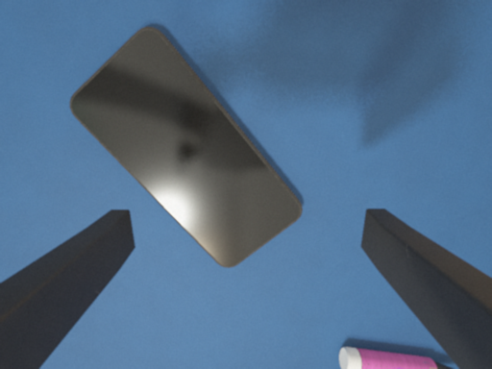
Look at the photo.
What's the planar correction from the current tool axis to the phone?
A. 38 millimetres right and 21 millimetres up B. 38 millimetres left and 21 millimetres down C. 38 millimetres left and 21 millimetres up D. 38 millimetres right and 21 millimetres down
C
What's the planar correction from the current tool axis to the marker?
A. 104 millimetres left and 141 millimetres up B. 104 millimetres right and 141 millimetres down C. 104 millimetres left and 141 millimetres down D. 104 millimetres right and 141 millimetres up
B
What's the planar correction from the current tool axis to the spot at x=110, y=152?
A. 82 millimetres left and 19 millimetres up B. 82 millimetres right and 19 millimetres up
A
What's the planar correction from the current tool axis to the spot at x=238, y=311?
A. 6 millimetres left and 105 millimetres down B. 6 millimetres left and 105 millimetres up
A
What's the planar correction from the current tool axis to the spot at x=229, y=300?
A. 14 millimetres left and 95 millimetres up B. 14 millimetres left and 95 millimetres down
B
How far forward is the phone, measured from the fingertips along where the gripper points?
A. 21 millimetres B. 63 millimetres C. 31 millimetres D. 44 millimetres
B
